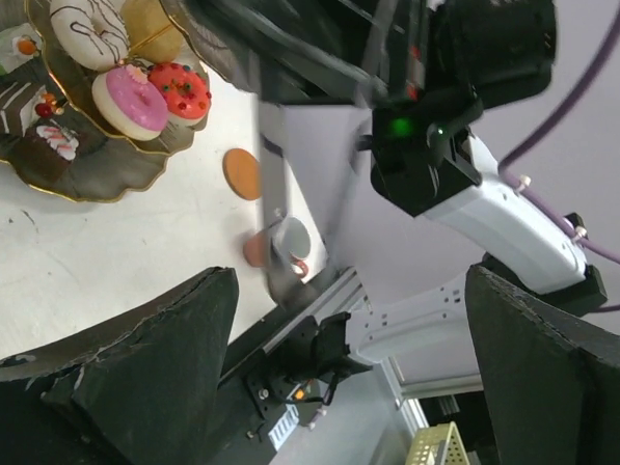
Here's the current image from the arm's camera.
If someone said the camera shows the pink doughnut at [131, 104] on the gripper's right, would you agree or disagree? Answer: Disagree
Scanning the gripper left-to-right across the camera view, does it line up with the white doughnut at [85, 18] after or before crossing where it is now? Answer: Before
With columns numbered from the left edge, is the column shift that would bring the white doughnut at [85, 18] to the centre negative or positive? Answer: Positive
